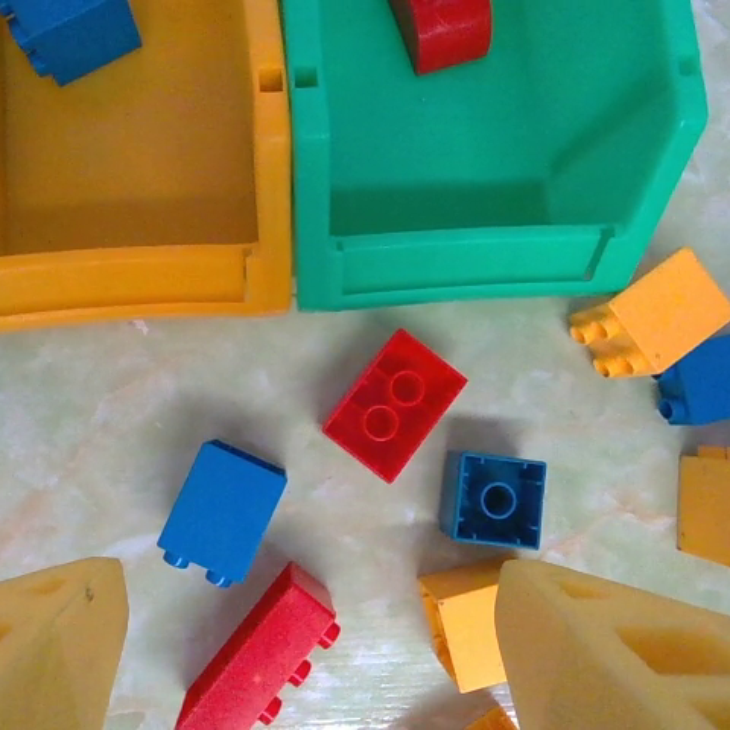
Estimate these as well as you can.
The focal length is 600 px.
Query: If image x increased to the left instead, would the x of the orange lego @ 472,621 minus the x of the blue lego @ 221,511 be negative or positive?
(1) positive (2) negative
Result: 2
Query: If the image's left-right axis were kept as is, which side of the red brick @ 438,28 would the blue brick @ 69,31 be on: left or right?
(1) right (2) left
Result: 2
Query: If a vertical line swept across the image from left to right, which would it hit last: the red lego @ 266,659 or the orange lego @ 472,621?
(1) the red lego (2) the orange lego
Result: 2
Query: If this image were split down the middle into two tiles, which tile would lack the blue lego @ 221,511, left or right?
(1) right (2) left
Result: 1
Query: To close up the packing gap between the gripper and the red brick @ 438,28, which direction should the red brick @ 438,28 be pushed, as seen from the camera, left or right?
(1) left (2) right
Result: 1
